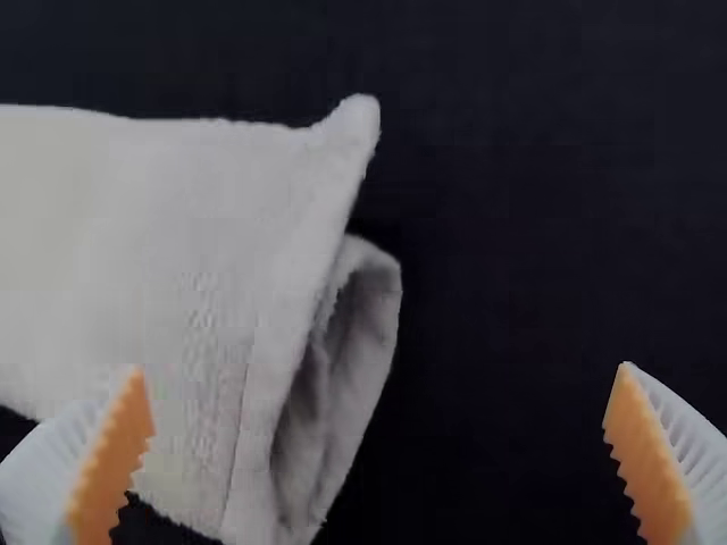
Estimate, in the real 3D scene, the distance from the spot at (389, 69) to the spot at (501, 174). Roughly is fine.
Answer:
54mm
Estimate, in the real 3D scene, the distance from the spot at (669, 93) to the spot at (318, 447). Roughly is fine.
Answer:
139mm
Estimate, in the real 3D scene, the distance from the spot at (575, 387) to the spot at (418, 201). Roughly is fine.
Answer:
66mm
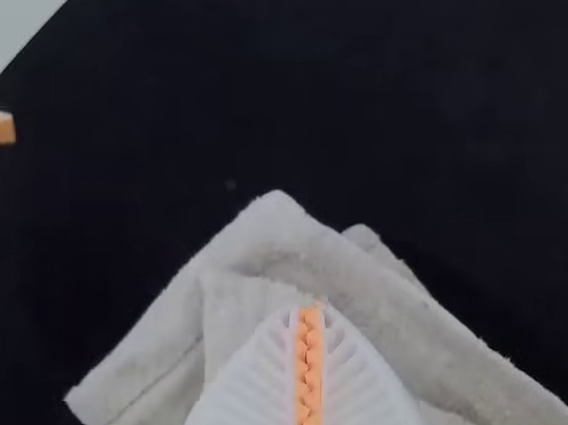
Estimate, in the real 3D scene, the distance from the spot at (339, 168) to the spot at (241, 201). Roughly is fine.
Answer:
47mm
Estimate, in the real 3D scene, the distance from the spot at (110, 229) to the spot at (490, 245). Roughly is fine.
Answer:
188mm
Estimate, in the real 3D scene, the distance from the spot at (554, 305) to the spot at (375, 178). Roughly is fine.
Answer:
93mm
